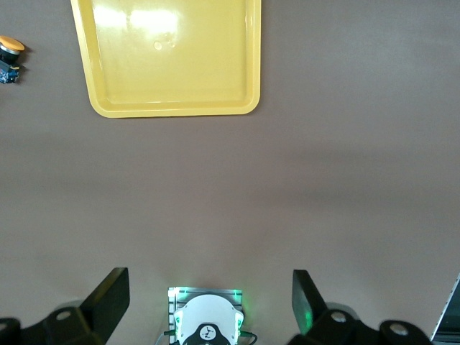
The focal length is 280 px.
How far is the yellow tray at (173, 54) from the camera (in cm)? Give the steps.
Actual span ≈ 33.5 cm
Edge pixels: (82, 58), (260, 58)
Apparent span = 260 - 82 = 178 px
Depth = focal length * actual span / apparent span = 280 * 33.5 / 178 = 52.7 cm
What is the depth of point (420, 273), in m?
0.734
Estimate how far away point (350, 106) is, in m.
0.582
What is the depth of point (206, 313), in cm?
68.7
